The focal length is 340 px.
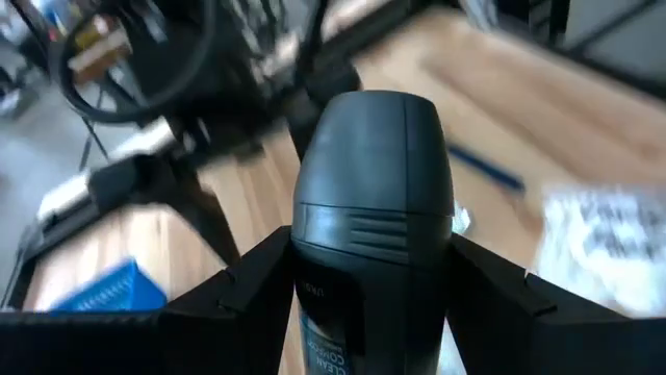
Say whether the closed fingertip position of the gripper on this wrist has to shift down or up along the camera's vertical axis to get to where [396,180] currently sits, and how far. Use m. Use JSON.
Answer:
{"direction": "up", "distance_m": 0.021}

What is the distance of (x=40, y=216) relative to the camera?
22.92 inches

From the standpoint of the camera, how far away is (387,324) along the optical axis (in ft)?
0.259

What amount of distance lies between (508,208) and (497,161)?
50 mm

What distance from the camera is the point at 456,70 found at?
0.397 metres

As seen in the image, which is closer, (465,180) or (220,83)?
(220,83)

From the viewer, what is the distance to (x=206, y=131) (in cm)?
21.4

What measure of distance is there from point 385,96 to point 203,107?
0.499 feet

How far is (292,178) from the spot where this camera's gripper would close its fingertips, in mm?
300

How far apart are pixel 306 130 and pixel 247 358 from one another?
161 millimetres

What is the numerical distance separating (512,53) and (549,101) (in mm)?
92

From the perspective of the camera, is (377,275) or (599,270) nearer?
(377,275)

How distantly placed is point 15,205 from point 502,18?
3921 millimetres

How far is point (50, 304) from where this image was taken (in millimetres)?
440

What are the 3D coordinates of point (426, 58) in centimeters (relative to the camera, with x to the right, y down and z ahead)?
(11.8, -17.1, 43.6)

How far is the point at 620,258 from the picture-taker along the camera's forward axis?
0.202 meters

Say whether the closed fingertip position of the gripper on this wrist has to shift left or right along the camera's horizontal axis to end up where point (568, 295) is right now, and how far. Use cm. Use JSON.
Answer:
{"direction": "right", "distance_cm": 3.5}

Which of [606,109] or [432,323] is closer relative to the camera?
[432,323]

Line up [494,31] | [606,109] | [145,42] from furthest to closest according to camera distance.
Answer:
[494,31]
[606,109]
[145,42]

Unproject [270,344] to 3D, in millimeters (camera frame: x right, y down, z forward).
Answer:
(-15, 36, 78)

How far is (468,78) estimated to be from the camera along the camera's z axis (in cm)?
38.0

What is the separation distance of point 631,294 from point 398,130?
7.94 inches

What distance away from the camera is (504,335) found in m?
0.070

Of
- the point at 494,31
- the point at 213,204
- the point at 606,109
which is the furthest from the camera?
the point at 494,31

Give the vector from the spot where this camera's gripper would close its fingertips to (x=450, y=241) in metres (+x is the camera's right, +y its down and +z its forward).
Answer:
(0.020, -0.006, -0.023)

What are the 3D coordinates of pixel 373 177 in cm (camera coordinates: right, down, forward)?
(0.9, -0.3, 8.1)

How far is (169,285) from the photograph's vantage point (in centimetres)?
37.6
